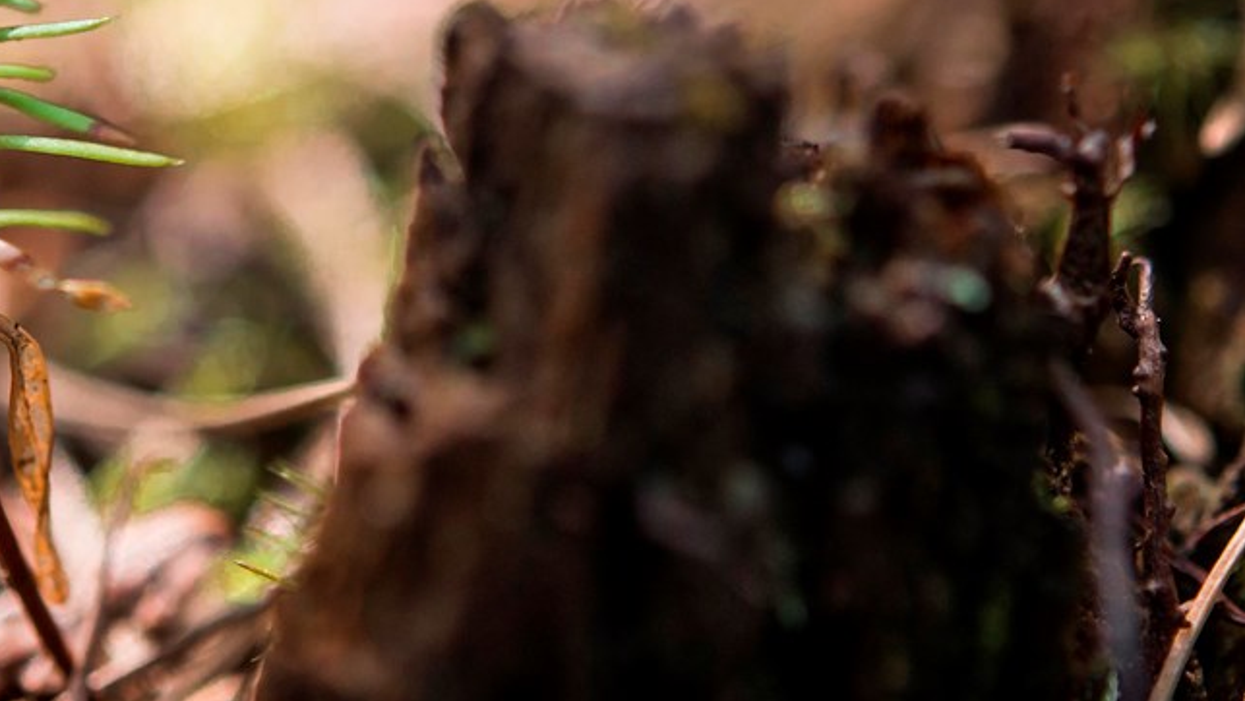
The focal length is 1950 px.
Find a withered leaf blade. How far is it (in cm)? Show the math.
Location: (31, 442)
Opposite edges: (8, 320), (57, 605)
Span in the image = √((57 - 8)² + (605 - 320)²) = 289 px
Real span ≈ 1.8 cm
Distance = focal length × real span / span in the image = 1950 × 1.8 / 289 = 12.1 cm
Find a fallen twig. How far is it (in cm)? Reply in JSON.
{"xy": [1205, 607], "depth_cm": 11.9}
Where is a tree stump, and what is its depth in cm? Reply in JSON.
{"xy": [678, 504], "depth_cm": 9.7}
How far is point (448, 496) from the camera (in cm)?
9.5
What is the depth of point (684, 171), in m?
0.10
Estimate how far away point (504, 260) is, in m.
0.10
